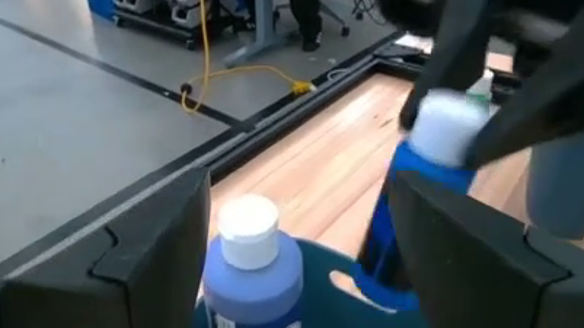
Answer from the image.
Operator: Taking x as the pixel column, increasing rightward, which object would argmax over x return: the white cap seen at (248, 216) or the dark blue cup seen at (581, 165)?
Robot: the dark blue cup
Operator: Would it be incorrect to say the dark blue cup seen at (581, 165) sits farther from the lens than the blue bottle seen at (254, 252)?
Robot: no
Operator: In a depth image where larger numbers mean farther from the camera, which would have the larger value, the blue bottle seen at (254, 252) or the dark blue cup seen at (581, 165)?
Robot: the dark blue cup
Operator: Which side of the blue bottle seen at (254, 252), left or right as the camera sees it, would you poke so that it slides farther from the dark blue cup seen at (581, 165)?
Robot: right
